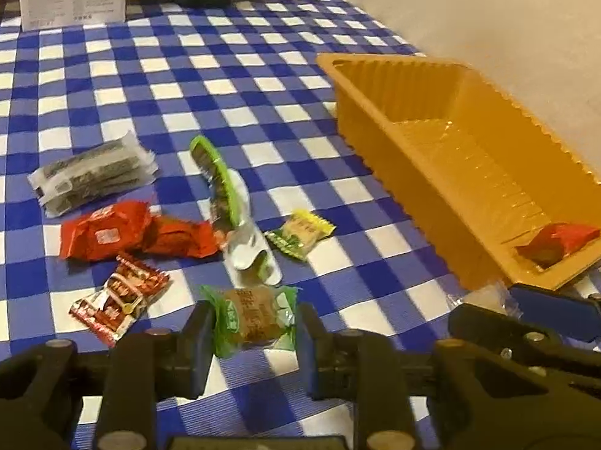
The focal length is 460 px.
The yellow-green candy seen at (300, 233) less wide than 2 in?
yes
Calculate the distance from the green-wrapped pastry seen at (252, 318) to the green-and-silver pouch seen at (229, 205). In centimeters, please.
My estimate is 14.9 cm.
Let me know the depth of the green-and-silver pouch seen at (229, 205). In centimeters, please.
Around 29.0 cm.
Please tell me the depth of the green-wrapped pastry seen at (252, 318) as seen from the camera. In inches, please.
Depth: 5.8 in.
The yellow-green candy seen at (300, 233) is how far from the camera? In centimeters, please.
Somewhere near 30.5 cm.
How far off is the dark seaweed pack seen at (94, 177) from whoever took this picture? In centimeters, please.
Its depth is about 30.0 cm.
